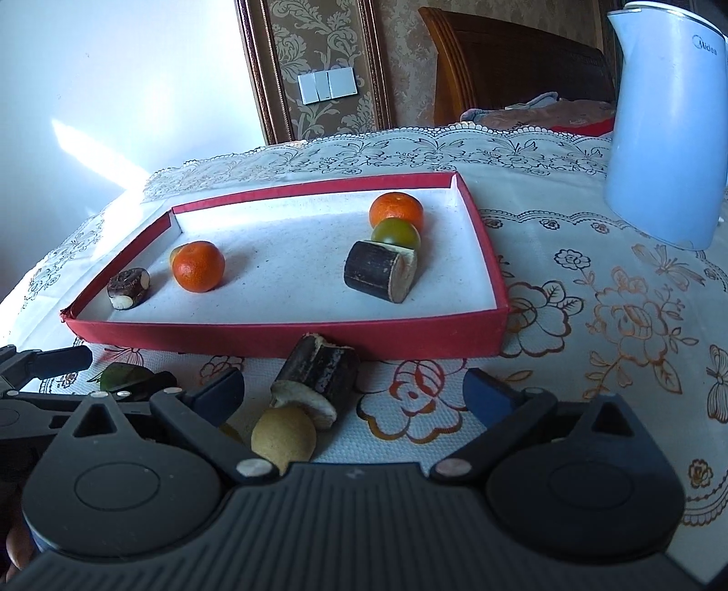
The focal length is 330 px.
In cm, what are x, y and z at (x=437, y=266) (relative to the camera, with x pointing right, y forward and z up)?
(6.0, 23.4, 1.5)

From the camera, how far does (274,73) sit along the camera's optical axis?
75.6cm

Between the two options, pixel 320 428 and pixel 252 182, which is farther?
pixel 252 182

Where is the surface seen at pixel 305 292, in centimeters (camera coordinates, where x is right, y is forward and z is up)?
(-3.3, 23.3, -0.3)

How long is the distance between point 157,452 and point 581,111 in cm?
166.3

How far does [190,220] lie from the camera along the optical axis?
35.2 centimetres

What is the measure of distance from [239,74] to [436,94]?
0.694 metres

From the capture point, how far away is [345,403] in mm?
162

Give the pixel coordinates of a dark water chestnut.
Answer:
(128,287)

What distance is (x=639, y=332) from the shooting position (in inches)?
6.00

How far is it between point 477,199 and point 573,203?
0.104 m

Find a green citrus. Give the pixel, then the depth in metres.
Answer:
[395, 234], 0.224 metres

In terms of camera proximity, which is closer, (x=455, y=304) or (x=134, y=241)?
(x=455, y=304)

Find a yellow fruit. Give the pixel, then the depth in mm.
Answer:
(285, 439), 128 mm

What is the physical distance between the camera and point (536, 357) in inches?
6.28

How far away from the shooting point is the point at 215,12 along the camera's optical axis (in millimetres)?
616

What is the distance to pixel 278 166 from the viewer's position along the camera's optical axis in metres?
0.517

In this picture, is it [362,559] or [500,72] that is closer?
[362,559]

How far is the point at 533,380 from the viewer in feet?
0.489

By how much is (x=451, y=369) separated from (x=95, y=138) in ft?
3.286

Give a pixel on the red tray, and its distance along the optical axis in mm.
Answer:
(282,339), 172 mm

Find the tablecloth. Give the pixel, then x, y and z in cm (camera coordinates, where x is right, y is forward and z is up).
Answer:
[592, 318], at (14.6, 16.9, -1.9)

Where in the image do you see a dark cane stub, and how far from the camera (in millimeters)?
[380,272], 192 millimeters
